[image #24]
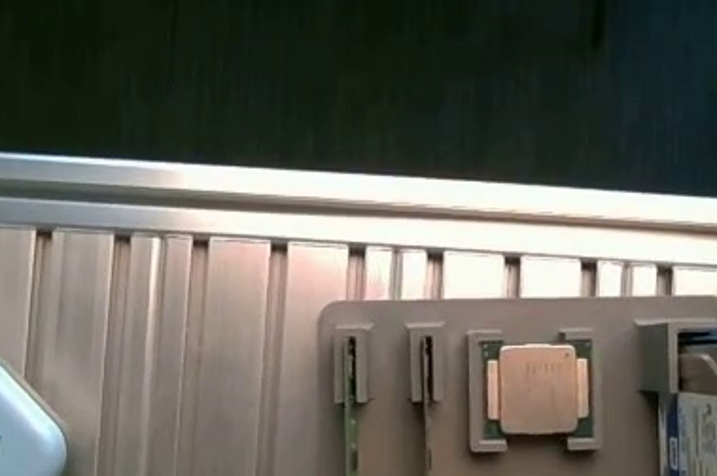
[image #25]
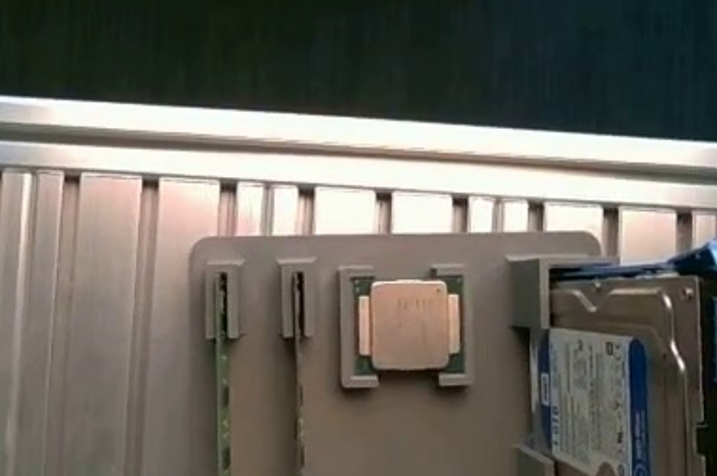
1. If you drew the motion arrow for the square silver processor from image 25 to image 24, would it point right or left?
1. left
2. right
2
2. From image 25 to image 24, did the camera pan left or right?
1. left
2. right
1
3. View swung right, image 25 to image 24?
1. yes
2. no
2
